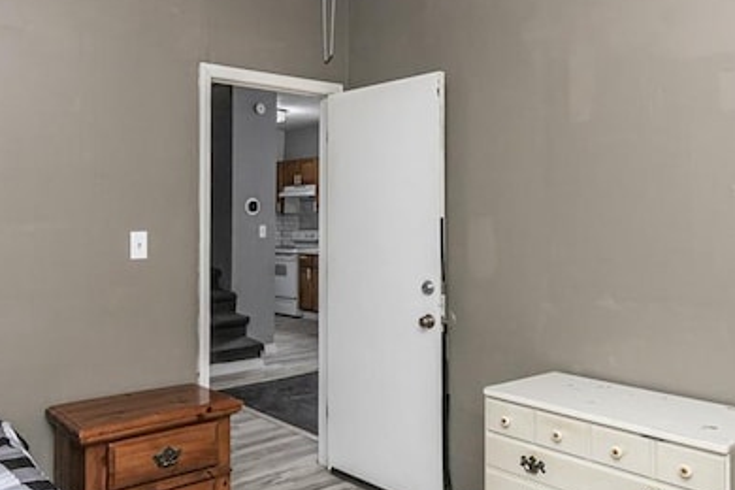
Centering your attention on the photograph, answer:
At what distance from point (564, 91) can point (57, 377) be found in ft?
8.09

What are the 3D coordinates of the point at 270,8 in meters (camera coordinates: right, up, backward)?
(-0.51, 1.25, -3.59)

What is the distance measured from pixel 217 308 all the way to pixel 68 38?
13.0 feet

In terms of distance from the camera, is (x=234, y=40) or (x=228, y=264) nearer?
(x=234, y=40)

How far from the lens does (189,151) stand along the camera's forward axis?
3299 millimetres

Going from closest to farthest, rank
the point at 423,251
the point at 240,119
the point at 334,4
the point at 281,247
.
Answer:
the point at 423,251
the point at 334,4
the point at 240,119
the point at 281,247

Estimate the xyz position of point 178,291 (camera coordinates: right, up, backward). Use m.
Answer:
(-0.90, -0.22, -3.27)

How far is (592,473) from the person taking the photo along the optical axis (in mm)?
2135

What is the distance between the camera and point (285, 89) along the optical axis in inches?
145

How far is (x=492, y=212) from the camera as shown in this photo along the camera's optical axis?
10.1 feet

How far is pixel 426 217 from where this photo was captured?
3.20 m

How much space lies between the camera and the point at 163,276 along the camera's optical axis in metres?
3.22

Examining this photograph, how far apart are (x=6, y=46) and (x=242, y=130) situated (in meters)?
4.13

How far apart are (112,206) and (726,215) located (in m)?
2.52

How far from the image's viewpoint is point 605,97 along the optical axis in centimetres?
261

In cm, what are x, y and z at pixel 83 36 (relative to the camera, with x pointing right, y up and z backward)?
(-122, 90, -300)

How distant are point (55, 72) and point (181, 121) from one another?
0.57 meters

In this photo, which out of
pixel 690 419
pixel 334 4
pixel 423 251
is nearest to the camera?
pixel 690 419

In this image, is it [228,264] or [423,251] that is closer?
[423,251]

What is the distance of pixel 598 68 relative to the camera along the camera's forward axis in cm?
264

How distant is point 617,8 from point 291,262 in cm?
797

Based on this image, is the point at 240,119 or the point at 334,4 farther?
the point at 240,119

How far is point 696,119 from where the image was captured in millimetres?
2331
